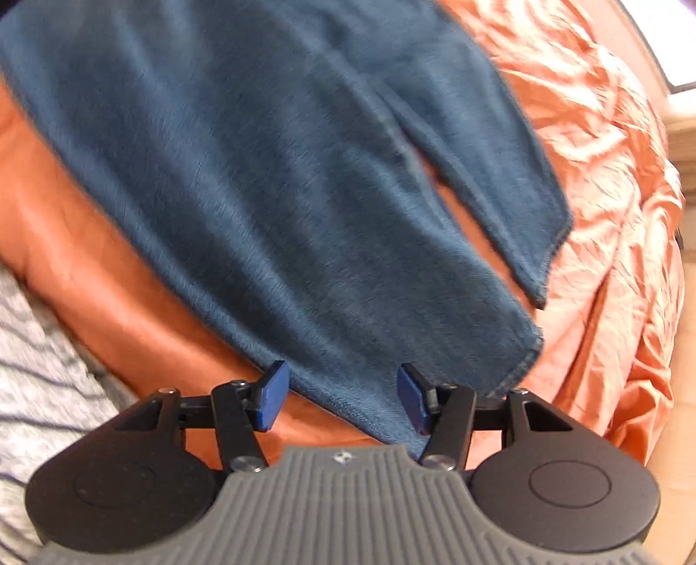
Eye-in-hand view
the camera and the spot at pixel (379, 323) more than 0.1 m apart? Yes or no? yes
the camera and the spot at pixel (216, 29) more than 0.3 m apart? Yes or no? no
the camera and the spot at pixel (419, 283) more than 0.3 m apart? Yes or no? no
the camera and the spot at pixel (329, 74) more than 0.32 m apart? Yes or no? no
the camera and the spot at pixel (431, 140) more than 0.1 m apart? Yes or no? yes
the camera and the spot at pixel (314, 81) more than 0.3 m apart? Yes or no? no
